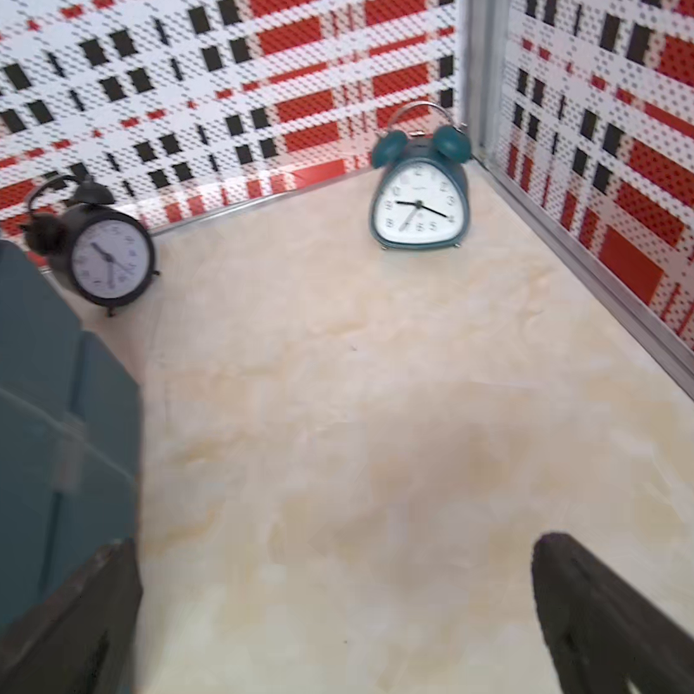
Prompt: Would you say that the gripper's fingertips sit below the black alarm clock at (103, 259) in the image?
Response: Yes

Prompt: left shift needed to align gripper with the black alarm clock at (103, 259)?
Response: Yes

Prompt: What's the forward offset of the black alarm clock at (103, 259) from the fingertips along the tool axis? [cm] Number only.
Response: 32.7

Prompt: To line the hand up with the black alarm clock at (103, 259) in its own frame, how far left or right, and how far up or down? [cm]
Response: left: 21.9 and down: 3.7

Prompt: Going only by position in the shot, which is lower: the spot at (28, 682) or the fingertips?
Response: The spot at (28, 682)

